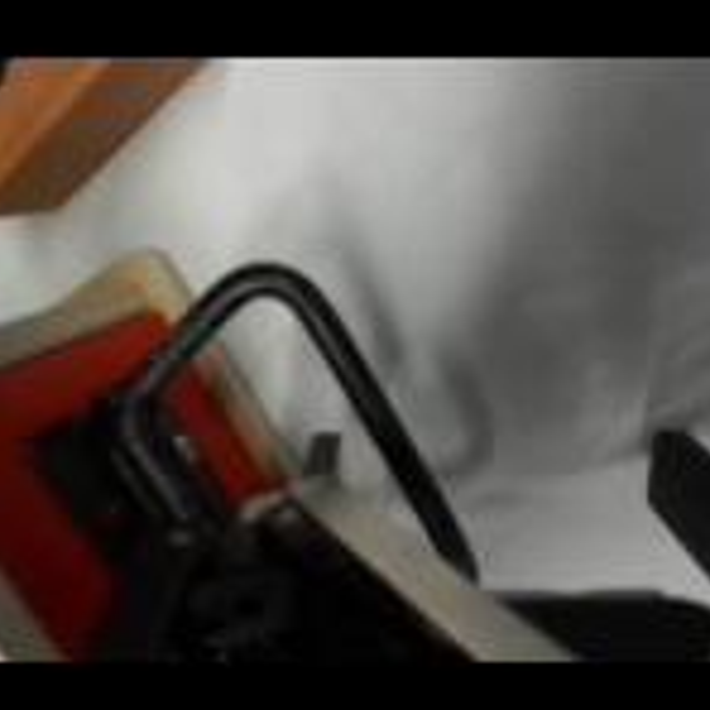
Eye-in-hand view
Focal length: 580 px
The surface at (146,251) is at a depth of 186 mm.
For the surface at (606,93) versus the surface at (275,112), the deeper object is the surface at (275,112).
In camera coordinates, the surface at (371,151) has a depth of 164 mm.
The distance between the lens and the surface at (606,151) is 148 mm.
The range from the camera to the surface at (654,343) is 160 mm.
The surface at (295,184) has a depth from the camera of 173 mm.
